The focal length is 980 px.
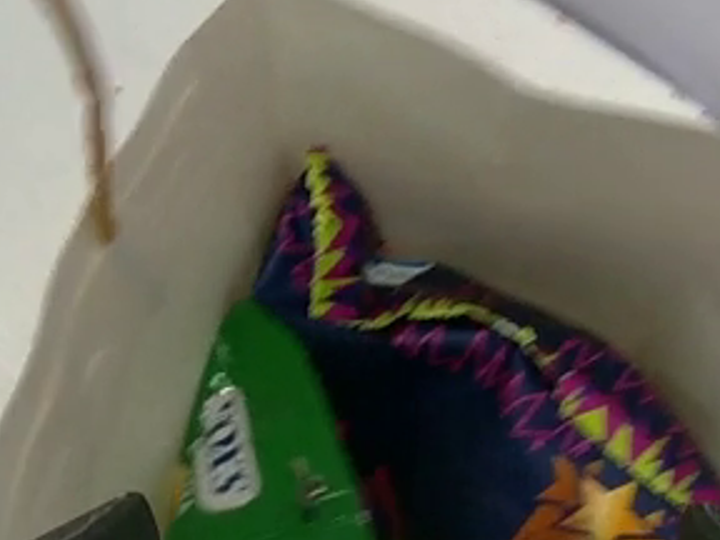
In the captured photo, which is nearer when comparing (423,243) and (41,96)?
(423,243)

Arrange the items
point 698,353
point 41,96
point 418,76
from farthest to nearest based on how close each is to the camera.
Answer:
point 41,96 > point 698,353 > point 418,76

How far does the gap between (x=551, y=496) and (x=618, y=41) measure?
0.36 meters

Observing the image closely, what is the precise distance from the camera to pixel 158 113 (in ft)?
0.63

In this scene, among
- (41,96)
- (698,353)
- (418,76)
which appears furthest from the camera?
(41,96)

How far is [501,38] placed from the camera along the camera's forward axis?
20.46 inches

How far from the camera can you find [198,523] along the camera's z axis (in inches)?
9.23

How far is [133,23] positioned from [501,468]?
377mm

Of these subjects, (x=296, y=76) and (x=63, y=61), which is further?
(x=63, y=61)

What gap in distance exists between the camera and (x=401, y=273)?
25.8 centimetres

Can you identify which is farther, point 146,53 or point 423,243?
point 146,53

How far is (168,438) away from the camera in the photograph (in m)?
0.25

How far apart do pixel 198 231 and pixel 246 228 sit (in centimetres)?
2.4

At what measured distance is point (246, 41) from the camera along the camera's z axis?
0.665ft

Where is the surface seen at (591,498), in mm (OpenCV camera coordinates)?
(53, 52, 215)

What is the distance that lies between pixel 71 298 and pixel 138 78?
1.134 feet

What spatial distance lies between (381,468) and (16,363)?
10.31 inches

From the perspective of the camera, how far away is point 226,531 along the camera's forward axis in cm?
23.0

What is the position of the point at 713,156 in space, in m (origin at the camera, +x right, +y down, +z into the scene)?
(0.073, -0.023, 0.201)

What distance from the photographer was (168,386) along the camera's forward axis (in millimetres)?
242

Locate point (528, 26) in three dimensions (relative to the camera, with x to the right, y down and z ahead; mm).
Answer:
(88, -124, 523)

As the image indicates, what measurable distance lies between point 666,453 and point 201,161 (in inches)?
4.80

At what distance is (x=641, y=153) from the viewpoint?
209 mm
